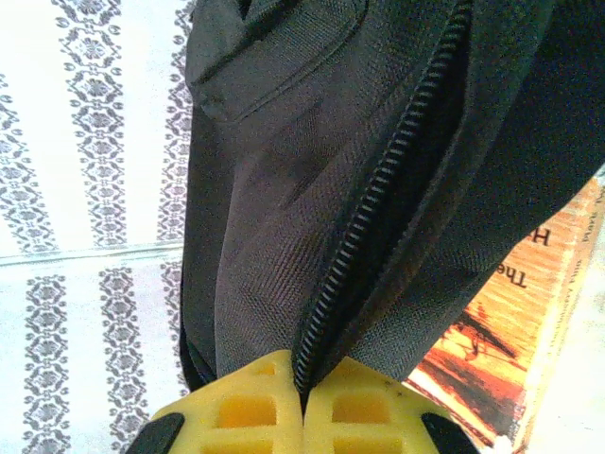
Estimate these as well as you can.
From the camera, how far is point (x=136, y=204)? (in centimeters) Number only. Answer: 75.7
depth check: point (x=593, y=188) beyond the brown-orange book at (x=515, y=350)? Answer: No
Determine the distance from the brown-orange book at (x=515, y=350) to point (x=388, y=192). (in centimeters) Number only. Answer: 17.2
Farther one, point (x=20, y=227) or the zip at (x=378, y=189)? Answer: point (x=20, y=227)
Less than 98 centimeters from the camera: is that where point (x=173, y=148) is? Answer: Yes
